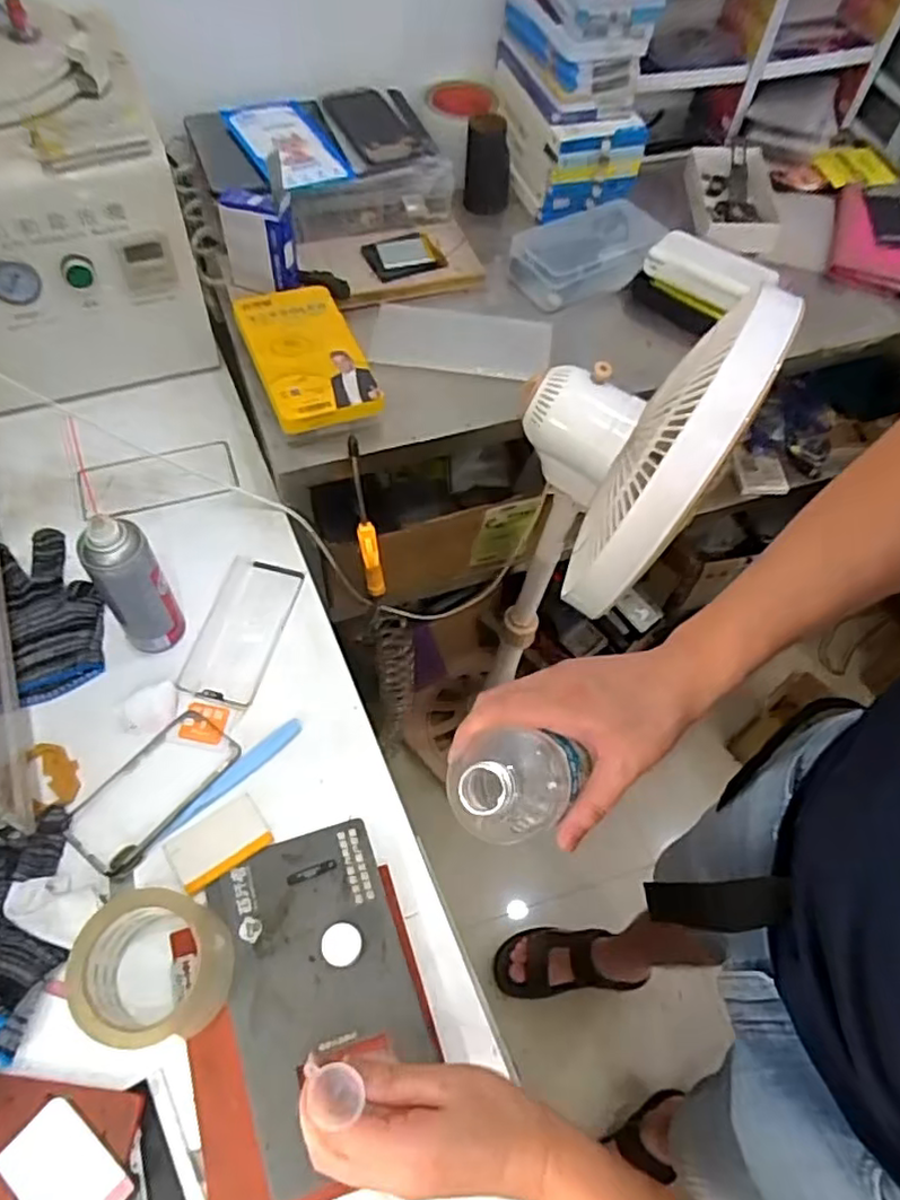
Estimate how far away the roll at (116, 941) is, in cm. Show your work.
Edge pixels: (65, 967), (234, 966)
Physical size ≈ 11.8 cm
Size in the image = √((234 − 65)² + (967 − 966)²) = 169 px
Focal length ≈ 710 px
Distance = focal length × physical size ÷ size in the image = 710 × 11.8 ÷ 169 = 49.6 cm
